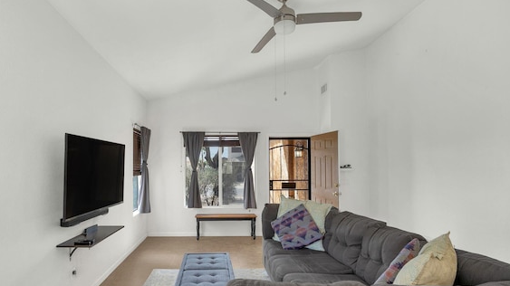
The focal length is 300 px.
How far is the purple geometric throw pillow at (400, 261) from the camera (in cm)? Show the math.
Opposite edges: (417, 238), (378, 284)
Real span ≈ 34.4 cm
Apparent span = √((417 − 378)² + (284 − 238)²) = 60 px
Depth = focal length × real span / apparent span = 300 × 34.4 / 60 = 172.0 cm
